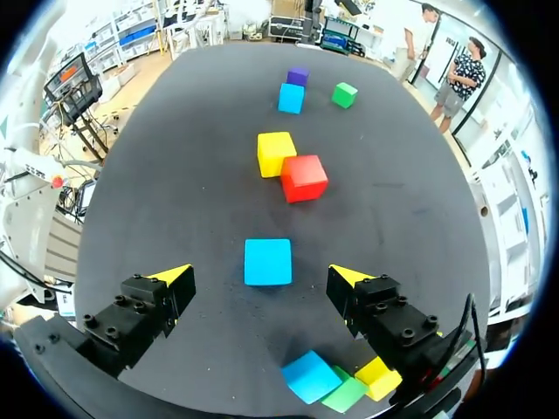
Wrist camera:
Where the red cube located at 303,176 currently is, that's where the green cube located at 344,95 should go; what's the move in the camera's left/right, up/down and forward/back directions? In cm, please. left: 9.0, then down: 14.5, then back: 8.8
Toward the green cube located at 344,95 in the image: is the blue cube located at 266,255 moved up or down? up
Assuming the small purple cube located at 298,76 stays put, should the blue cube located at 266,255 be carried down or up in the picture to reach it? up
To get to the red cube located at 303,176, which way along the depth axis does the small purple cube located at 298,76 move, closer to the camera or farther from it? closer
